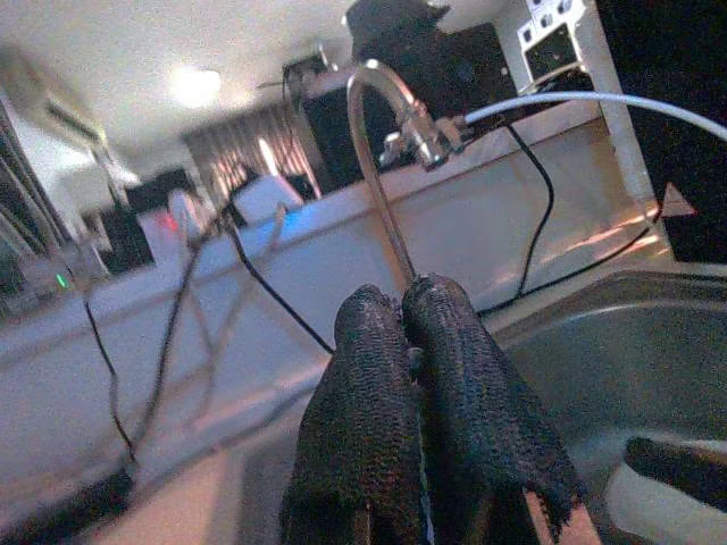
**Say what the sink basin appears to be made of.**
It appears to be made of metal, probably stainless steel.

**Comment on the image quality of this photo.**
The image is grainy and somewhat blurry, especially toward the left side and in the background.

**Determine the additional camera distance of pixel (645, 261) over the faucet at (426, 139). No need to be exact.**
22cm farther.

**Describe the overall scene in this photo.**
Two dark, textured gripper fingers reach over a sink toward a curved faucet with a pale hose attached. Black cables run along a light-coloured ledge behind it. The cluttered room beyond has a bright ceiling light and what looks like an air conditioner on the wall.

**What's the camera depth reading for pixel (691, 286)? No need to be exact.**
The depth is 49cm.

